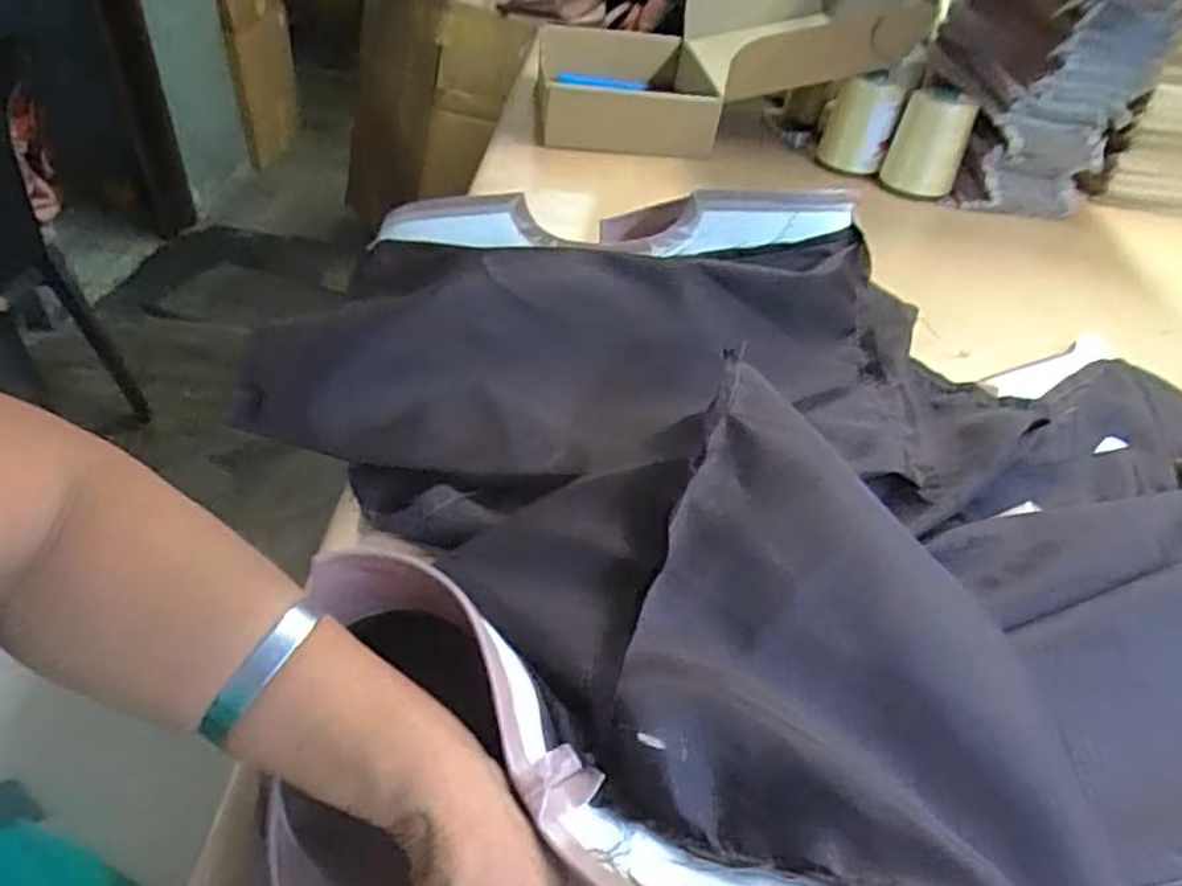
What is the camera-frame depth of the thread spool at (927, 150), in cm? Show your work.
Edge pixels: (947, 90), (909, 197)
Real size across the line of sight ≈ 13.5 cm
Size in the image = √((947 - 909)² + (197 - 90)²) = 114 px
Focal length ≈ 760 px
Depth = focal length × real size / size in the image = 760 × 13.5 / 114 = 90.0 cm
